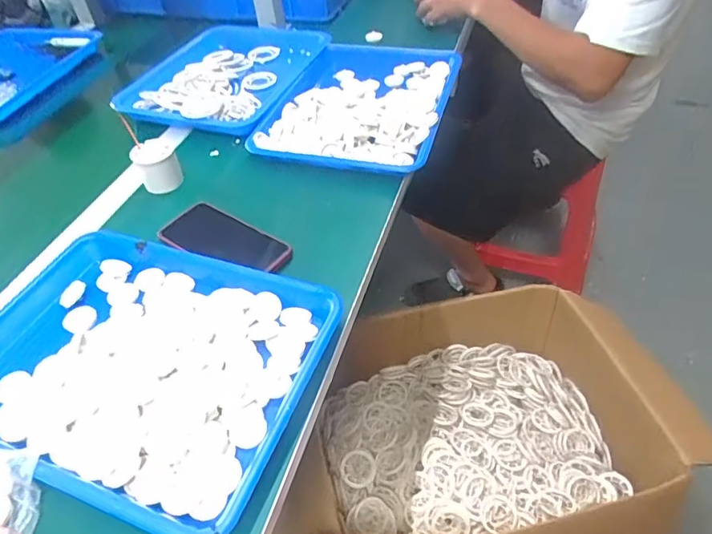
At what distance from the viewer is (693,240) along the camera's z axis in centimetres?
141.2

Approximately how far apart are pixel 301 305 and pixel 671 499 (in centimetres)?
54.3

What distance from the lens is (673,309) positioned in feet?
4.686

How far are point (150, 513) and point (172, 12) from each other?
3.717ft

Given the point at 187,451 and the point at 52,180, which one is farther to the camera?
the point at 52,180

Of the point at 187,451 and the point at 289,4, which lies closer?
the point at 187,451

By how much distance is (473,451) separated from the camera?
87.6 cm

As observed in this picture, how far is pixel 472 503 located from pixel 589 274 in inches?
33.60

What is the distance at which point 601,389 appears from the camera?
949mm

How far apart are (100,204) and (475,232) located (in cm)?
133.6

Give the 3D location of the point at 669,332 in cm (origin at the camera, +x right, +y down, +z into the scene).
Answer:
(86.6, 18.0, 142.8)

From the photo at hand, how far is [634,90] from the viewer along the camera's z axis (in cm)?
99.9

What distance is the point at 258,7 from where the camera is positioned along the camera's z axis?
100.4 centimetres

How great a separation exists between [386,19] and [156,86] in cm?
58.5

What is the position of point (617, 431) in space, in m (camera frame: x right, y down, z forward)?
(0.486, 0.306, 0.961)

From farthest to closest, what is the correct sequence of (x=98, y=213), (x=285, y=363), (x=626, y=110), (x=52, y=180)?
(x=52, y=180)
(x=626, y=110)
(x=98, y=213)
(x=285, y=363)

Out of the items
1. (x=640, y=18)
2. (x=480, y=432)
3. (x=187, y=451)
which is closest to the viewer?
(x=187, y=451)

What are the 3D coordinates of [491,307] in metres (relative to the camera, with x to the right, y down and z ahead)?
(0.243, 0.072, 0.925)

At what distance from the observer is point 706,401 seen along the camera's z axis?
1366mm

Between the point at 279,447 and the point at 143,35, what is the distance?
1.150 m

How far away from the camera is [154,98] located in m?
0.841

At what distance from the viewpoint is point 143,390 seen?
45.9 cm

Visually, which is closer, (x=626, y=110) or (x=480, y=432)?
(x=480, y=432)
